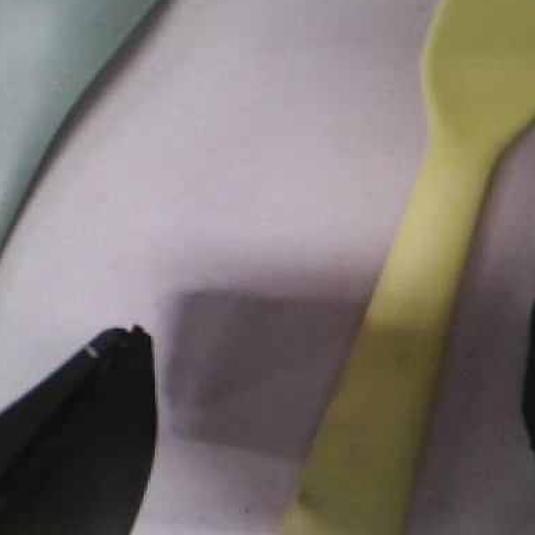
How deep is the fork relative to the fingertips, in the gripper's pointing direction? around 3.0 cm
Is the gripper's aim off the fork by no more than 4 cm? Write 1 for yes and 0 for no. 0
